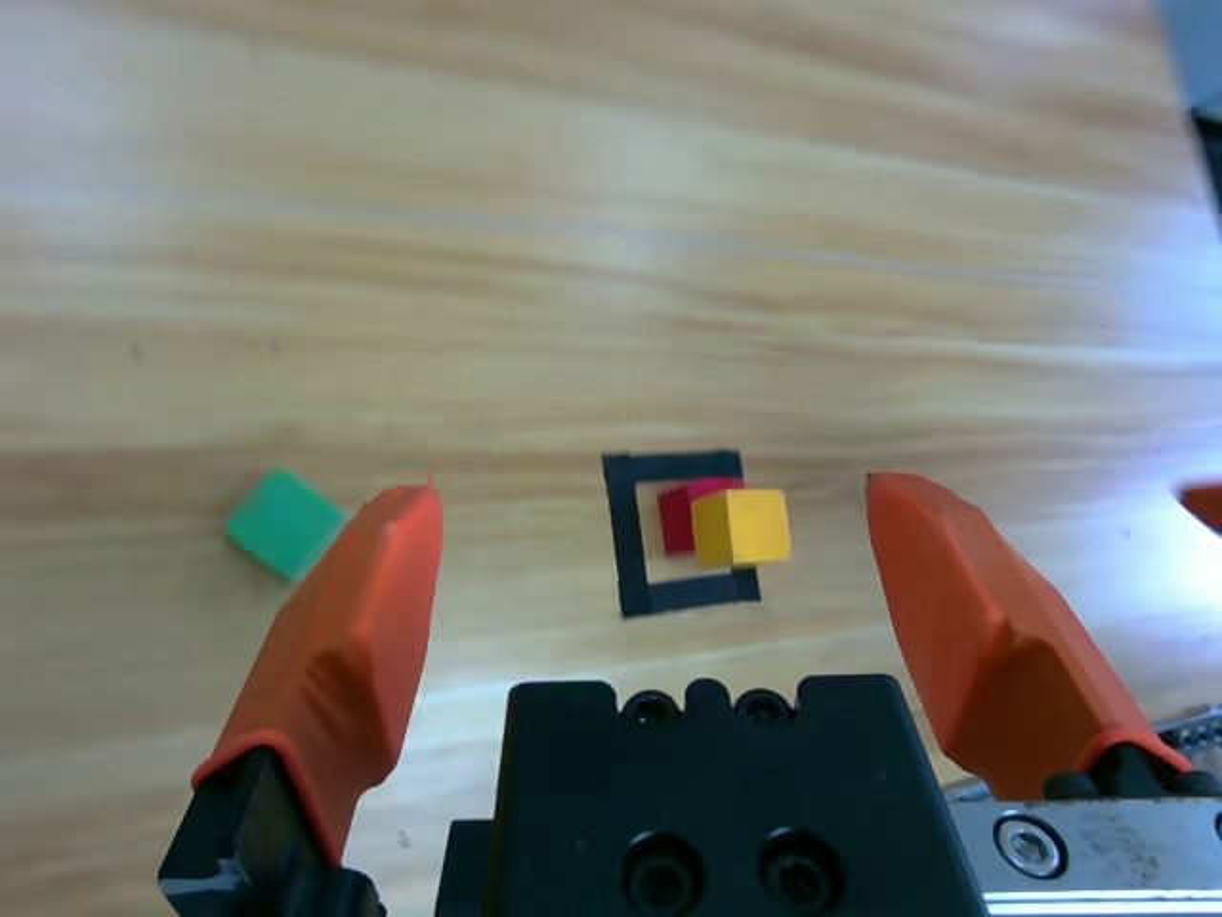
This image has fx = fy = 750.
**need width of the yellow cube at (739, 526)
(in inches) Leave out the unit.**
2.1

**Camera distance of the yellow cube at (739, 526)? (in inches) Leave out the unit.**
16.2

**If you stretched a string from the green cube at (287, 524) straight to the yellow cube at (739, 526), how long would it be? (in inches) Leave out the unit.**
9.1

